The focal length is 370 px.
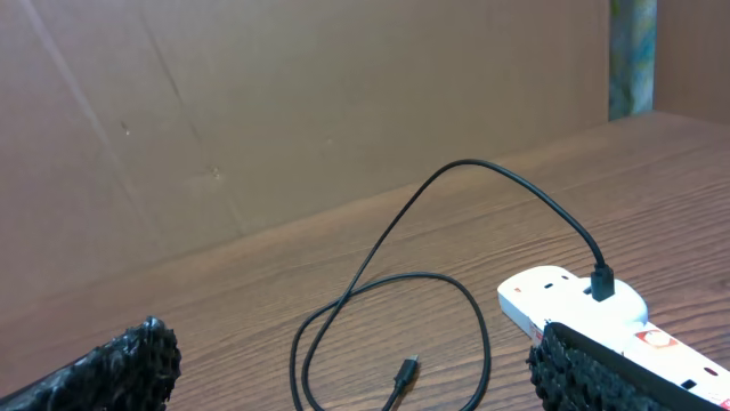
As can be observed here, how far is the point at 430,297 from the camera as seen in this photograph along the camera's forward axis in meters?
0.38

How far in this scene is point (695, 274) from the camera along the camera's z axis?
0.31 meters

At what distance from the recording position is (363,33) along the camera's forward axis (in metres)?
0.55

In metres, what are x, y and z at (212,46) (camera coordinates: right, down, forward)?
(-0.217, -0.229, 0.536)

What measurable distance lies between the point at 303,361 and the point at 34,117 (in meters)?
0.56

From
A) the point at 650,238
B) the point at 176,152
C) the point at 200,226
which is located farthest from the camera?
the point at 200,226

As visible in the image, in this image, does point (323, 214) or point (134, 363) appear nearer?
point (134, 363)

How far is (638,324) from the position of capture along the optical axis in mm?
243

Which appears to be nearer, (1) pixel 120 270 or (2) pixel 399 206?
(2) pixel 399 206

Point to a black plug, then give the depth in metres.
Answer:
[602, 280], 0.239 metres

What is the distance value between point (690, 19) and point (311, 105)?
56.1 cm

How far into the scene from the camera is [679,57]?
0.56m

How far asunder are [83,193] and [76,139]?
0.290 feet

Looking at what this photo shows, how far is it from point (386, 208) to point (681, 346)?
391 mm

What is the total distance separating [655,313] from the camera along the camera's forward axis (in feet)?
0.94

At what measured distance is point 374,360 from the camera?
32.5 centimetres

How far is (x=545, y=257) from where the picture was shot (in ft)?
1.24

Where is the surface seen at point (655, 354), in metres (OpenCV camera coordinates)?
(0.190, 0.097, 0.237)
